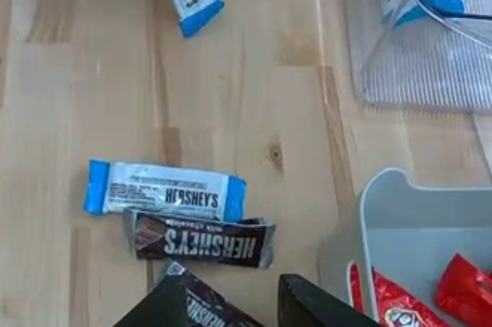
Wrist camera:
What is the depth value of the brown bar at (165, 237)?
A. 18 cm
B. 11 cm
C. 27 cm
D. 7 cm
C

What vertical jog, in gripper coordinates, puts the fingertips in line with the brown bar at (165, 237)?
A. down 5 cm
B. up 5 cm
A

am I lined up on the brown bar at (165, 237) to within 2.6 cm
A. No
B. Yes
A

